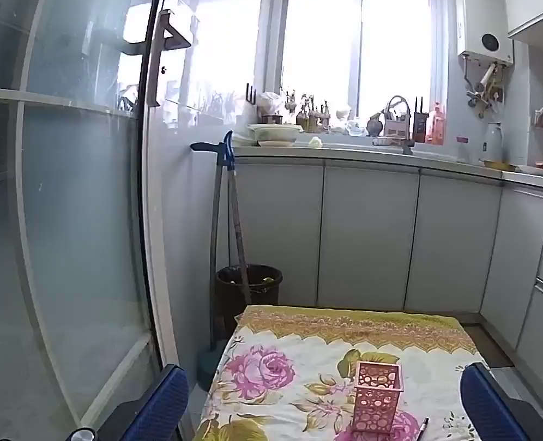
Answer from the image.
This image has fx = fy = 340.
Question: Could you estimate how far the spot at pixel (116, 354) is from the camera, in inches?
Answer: ~17.5 inches

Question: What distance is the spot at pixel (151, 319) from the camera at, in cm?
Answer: ~55.2 centimetres

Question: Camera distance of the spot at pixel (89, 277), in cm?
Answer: ~39.5 centimetres

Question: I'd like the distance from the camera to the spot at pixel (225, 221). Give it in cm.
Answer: ~144.7 centimetres

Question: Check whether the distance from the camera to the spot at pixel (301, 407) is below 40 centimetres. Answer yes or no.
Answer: no

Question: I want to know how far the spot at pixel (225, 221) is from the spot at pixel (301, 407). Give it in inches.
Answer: ~39.4 inches

